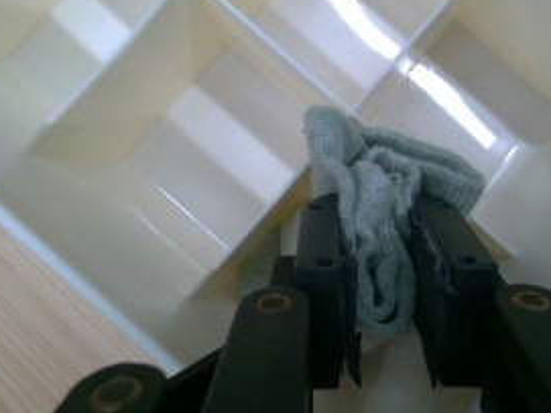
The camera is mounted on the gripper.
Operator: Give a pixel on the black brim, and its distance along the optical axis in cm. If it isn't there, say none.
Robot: none
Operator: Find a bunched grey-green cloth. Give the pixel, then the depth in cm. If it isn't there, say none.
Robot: (385, 210), 9.3 cm
